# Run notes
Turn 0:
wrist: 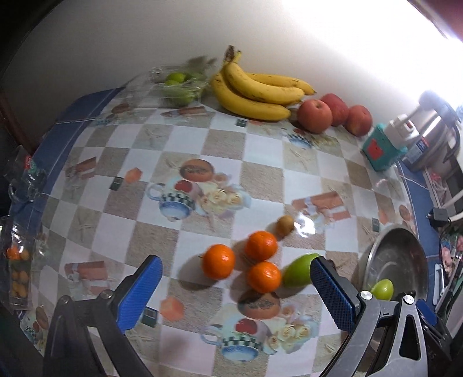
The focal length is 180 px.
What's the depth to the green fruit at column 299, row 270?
18.1 cm
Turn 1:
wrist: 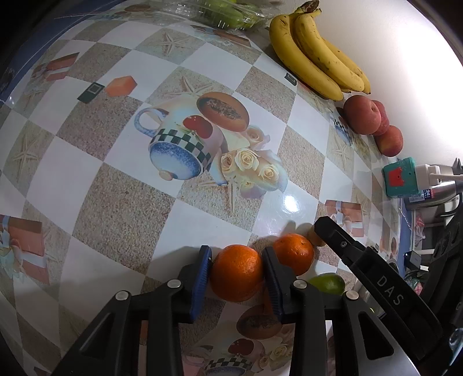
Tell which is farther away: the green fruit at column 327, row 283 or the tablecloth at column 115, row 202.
The green fruit
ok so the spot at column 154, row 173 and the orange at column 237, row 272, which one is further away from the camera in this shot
The spot at column 154, row 173
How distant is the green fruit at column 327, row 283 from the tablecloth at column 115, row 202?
19.3 cm
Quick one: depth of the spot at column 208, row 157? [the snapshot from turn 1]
13.9 cm
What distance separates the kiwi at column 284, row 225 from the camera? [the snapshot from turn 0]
21.2 cm
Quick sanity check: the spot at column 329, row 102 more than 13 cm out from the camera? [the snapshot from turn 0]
Yep
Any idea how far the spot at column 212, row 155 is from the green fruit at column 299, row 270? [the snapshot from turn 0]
20.8 cm
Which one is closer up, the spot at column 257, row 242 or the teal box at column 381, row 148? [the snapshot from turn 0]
The spot at column 257, row 242
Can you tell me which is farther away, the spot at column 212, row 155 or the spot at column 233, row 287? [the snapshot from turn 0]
The spot at column 212, row 155
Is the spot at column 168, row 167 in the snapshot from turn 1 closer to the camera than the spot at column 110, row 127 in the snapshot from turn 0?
Yep
